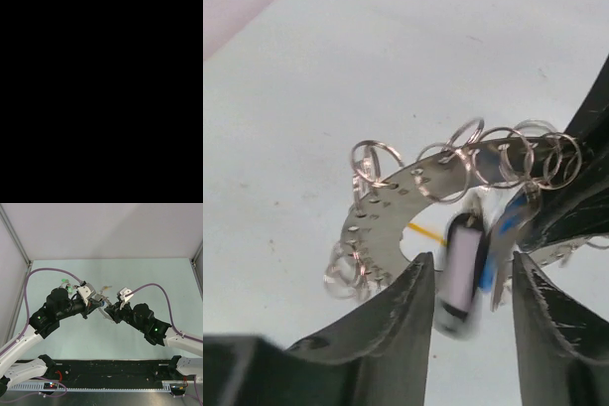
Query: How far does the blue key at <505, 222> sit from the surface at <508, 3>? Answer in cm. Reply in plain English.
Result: Looks like 52.4 centimeters.
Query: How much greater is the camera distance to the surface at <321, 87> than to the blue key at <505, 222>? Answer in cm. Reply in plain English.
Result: Something like 40.1 centimeters.
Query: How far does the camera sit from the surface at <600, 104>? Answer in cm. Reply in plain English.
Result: Maybe 15.6 centimeters.
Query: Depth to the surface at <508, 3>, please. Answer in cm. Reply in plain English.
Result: The depth is 60.7 centimeters.
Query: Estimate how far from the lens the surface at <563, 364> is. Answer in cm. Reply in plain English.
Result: 5.5 centimeters, roughly.
